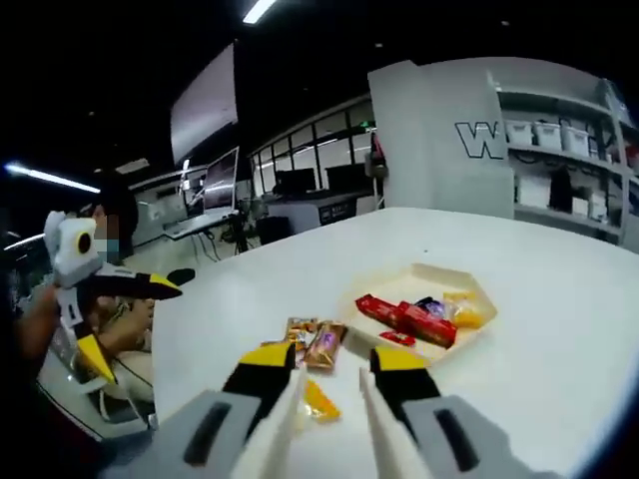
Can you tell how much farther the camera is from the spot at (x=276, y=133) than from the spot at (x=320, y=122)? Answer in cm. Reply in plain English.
75.7 cm, approximately.
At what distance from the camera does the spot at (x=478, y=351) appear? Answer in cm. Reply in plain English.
The camera is 17.8 cm from the spot at (x=478, y=351).
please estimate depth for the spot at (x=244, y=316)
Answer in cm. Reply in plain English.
Maybe 31.2 cm.
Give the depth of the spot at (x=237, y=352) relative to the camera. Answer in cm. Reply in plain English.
It's 23.3 cm away.
